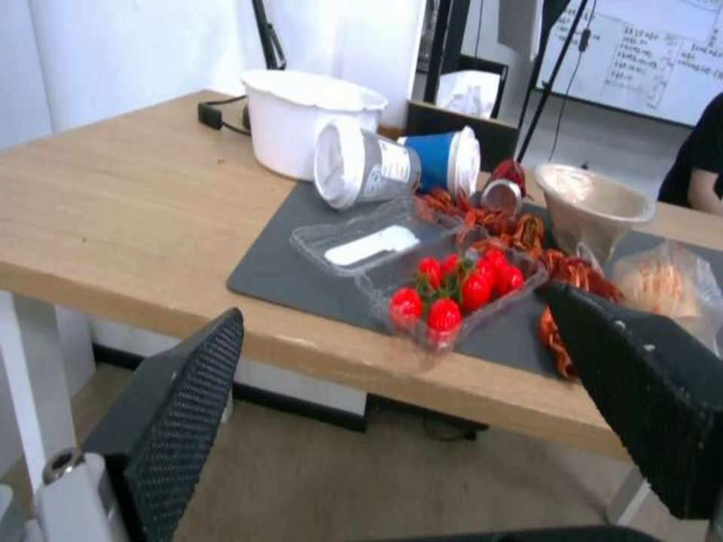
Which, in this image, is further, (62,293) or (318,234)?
(318,234)

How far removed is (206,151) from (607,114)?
3.026 meters

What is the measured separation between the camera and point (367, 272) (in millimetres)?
324

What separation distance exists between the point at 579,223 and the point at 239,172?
0.446 metres

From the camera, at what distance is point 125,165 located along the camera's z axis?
46.0cm

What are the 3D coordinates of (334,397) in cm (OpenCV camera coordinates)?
(-9.9, 27.9, 115.7)

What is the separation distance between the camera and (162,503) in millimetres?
80

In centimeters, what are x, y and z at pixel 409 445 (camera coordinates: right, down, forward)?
(14.2, 40.3, 118.8)

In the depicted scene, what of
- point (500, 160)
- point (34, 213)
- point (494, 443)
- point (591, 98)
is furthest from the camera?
point (591, 98)

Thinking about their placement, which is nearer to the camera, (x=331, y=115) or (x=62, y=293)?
(x=62, y=293)

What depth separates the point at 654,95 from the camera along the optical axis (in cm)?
240.4

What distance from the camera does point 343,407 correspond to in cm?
116.7

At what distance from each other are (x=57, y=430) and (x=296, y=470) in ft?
2.128

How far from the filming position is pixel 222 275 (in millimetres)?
322

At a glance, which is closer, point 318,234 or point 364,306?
point 364,306

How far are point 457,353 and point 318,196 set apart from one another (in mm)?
271

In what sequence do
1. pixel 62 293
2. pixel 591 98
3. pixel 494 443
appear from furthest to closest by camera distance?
pixel 591 98 → pixel 494 443 → pixel 62 293

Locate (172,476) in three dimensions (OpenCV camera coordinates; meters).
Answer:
(-0.044, 0.034, 0.083)

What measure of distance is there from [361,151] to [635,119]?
309.0cm

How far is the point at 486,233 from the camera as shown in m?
0.422

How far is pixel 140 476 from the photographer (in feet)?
0.237

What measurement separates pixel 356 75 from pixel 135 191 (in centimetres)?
50.6

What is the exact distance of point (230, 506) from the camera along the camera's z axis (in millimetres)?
942
